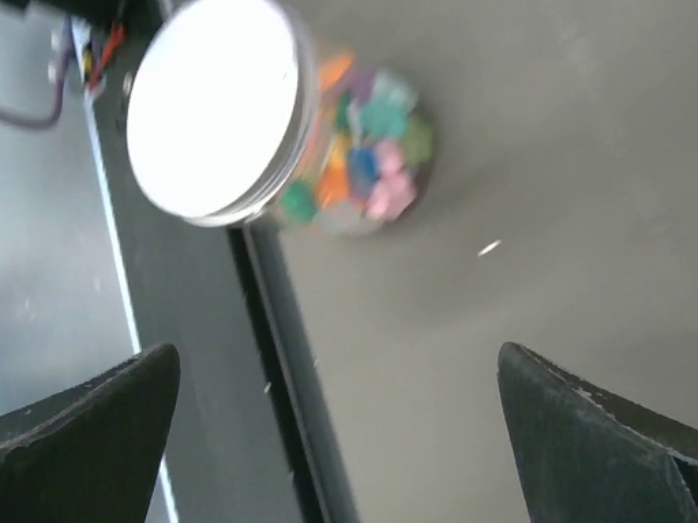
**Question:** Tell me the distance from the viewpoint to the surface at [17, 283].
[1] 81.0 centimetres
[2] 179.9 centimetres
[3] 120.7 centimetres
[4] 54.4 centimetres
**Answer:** 4

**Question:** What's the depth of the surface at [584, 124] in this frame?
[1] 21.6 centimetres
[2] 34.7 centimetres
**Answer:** 1

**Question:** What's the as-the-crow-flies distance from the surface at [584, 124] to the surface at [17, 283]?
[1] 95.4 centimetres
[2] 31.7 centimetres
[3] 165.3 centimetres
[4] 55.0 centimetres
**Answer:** 4

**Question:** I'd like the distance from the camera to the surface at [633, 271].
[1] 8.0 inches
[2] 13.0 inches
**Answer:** 1

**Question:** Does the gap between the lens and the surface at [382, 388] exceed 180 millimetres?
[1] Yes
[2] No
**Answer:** 1

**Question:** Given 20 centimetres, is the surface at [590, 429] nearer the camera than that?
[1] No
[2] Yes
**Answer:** 2

